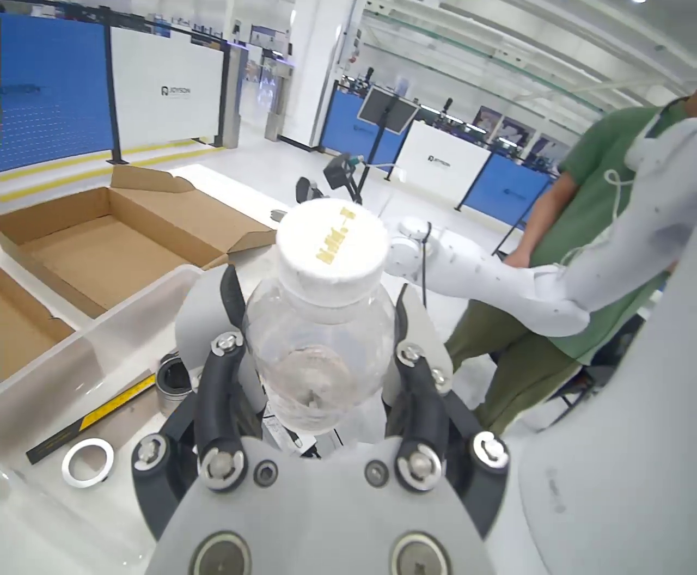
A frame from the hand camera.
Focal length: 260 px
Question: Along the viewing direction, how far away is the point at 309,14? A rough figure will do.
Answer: About 3.6 metres

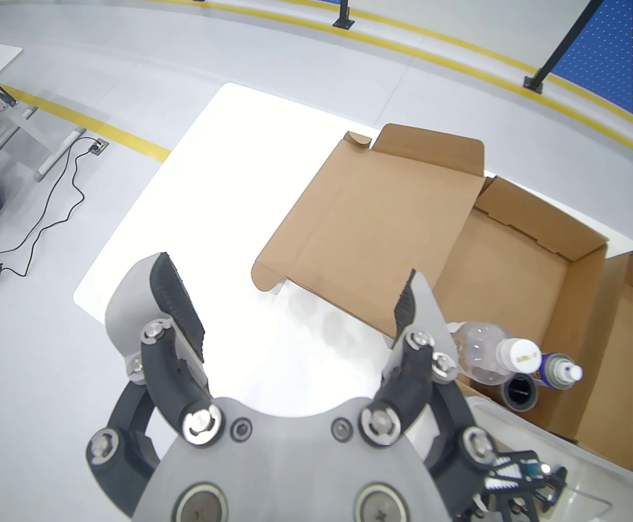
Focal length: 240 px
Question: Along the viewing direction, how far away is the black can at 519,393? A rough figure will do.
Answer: About 0.3 metres

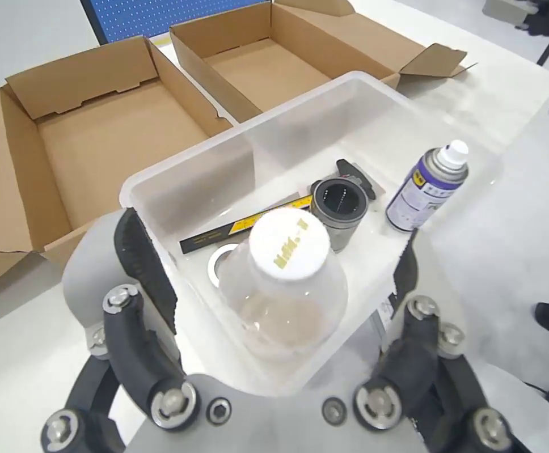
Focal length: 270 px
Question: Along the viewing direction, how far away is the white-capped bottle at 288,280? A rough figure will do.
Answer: About 0.1 metres

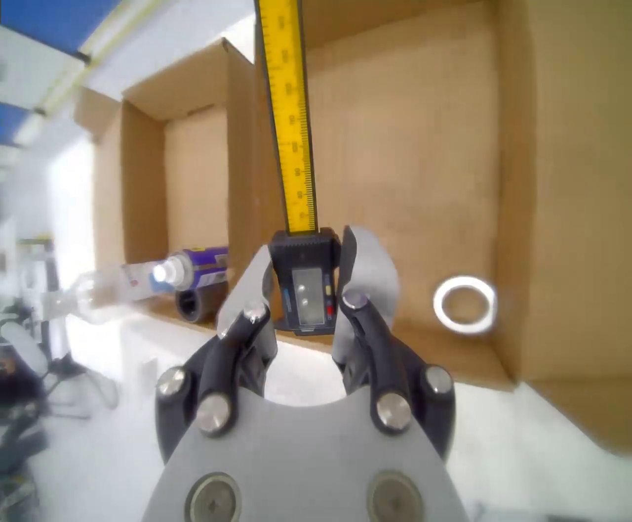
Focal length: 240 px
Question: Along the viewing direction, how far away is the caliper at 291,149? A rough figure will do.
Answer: About 0.1 metres

